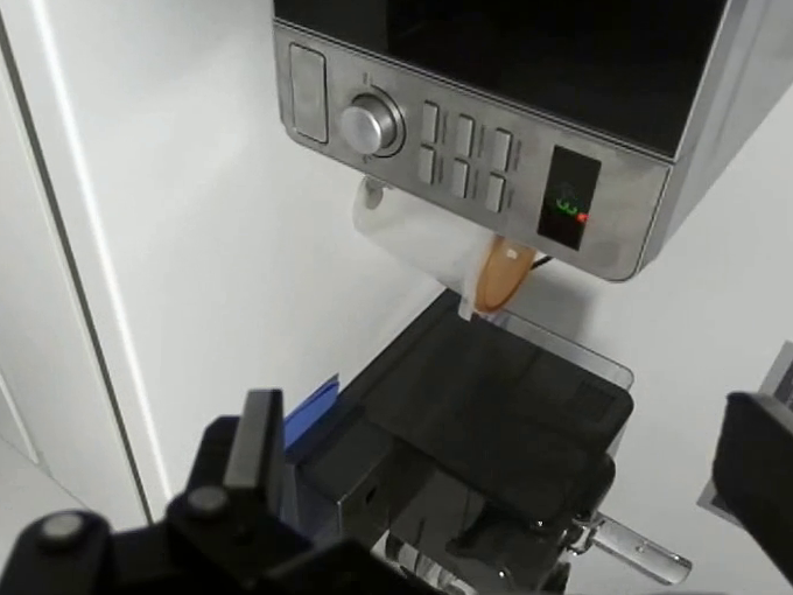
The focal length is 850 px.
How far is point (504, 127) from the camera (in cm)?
41.7
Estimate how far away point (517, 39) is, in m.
0.39
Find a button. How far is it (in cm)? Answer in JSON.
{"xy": [307, 61], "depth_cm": 48.4}
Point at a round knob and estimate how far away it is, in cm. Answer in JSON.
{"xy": [369, 119], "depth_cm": 45.9}
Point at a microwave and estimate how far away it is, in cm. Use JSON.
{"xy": [545, 49], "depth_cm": 38.0}
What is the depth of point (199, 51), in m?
0.48
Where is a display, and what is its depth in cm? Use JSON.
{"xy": [576, 169], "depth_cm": 40.3}
